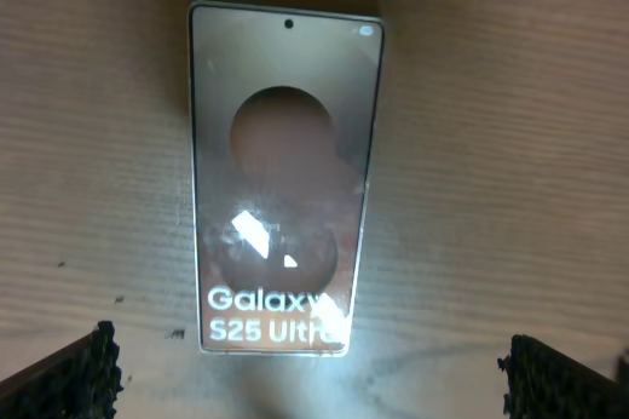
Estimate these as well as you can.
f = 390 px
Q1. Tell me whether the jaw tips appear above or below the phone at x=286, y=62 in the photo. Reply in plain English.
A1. In the photo, the jaw tips are below the phone at x=286, y=62.

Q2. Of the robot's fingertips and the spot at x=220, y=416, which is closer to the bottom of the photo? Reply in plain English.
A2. The spot at x=220, y=416 is closer to the bottom edge than the robot's fingertips.

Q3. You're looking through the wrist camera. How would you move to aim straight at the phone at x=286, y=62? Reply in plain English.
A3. Relative to where the gripper currently aims, the phone lies 0.5 in to the left and 2.3 in up.

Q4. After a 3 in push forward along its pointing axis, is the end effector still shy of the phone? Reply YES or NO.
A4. YES.

